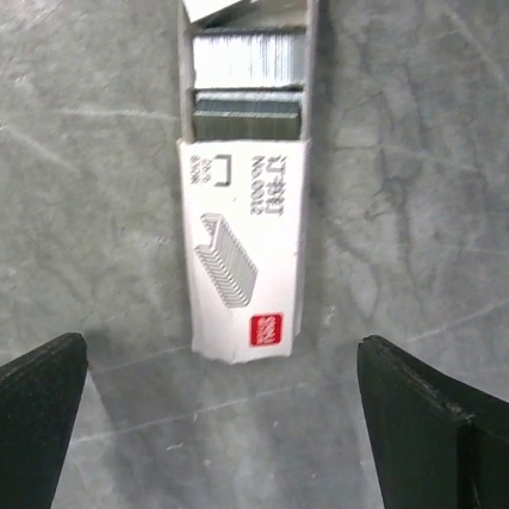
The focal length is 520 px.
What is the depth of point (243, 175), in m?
0.12
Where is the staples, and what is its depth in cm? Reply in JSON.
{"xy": [249, 62], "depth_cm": 12.1}
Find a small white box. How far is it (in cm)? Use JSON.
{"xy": [247, 255], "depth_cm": 12.9}
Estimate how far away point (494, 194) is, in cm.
14.0
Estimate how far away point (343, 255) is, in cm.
14.6
